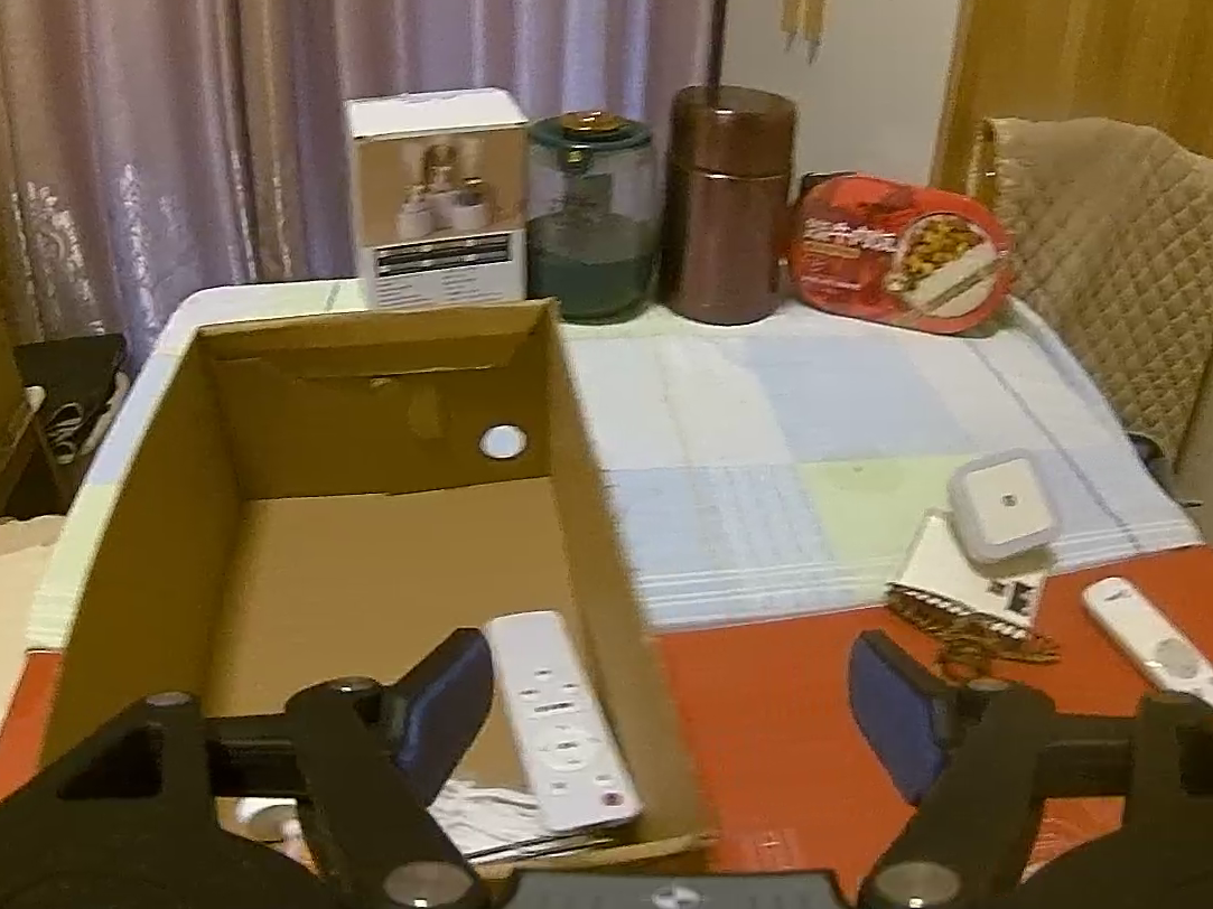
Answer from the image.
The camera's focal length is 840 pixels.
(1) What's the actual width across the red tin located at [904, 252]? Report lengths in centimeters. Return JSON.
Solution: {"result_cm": 13.1}
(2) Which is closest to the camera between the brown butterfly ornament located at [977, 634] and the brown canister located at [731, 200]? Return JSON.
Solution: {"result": "brown butterfly ornament"}
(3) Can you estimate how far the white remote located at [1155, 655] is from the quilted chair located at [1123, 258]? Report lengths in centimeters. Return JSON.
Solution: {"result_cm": 58.9}
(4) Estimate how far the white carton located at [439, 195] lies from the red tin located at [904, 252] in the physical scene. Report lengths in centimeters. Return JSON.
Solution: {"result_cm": 40.4}
